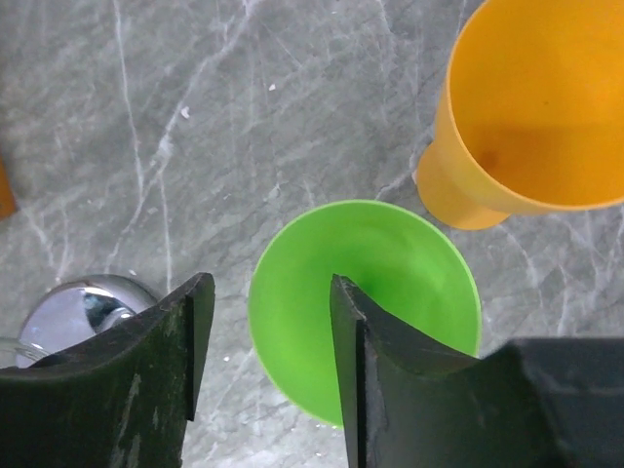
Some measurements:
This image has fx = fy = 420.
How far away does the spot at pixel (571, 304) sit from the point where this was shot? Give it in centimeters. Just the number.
29.5
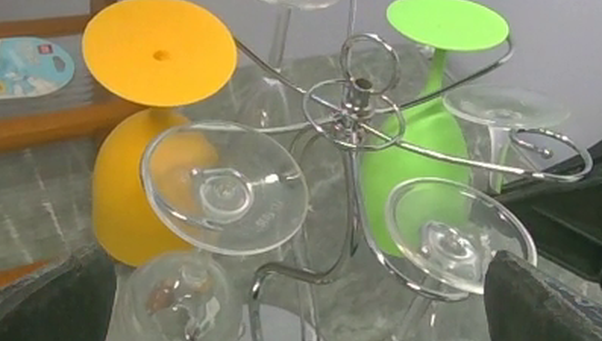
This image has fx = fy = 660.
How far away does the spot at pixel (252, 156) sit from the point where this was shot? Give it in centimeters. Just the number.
29.4
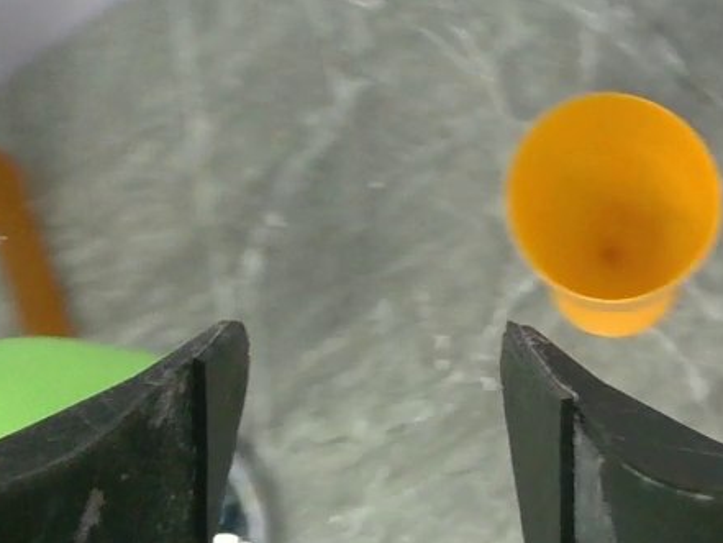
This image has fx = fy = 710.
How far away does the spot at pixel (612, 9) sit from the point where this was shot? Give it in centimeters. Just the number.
45.5
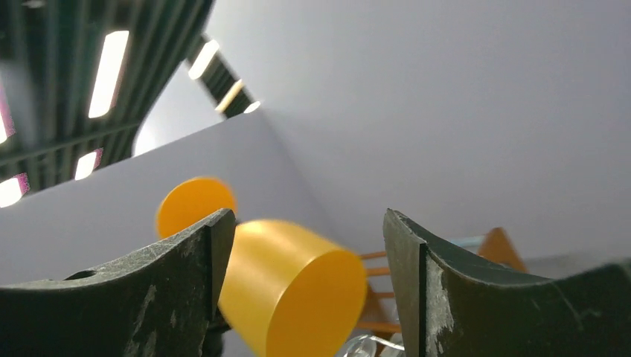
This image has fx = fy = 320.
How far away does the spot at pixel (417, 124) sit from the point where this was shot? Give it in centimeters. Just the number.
75.3
